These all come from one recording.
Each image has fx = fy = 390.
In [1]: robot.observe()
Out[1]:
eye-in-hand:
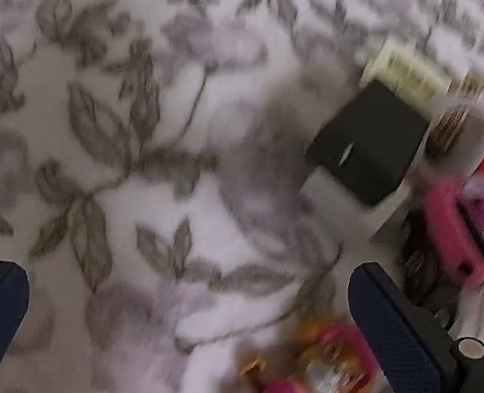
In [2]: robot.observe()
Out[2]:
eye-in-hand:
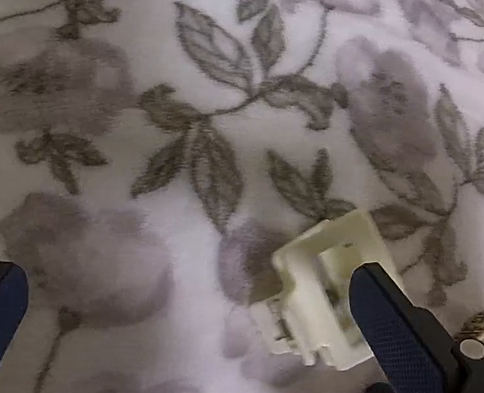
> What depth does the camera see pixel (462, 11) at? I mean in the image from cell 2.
It's about 24 cm away.
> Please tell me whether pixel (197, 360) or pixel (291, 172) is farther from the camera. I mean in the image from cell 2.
Pixel (291, 172) is farther.
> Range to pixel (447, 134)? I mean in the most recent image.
19 cm or so.
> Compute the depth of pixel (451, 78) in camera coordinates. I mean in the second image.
21 cm or so.
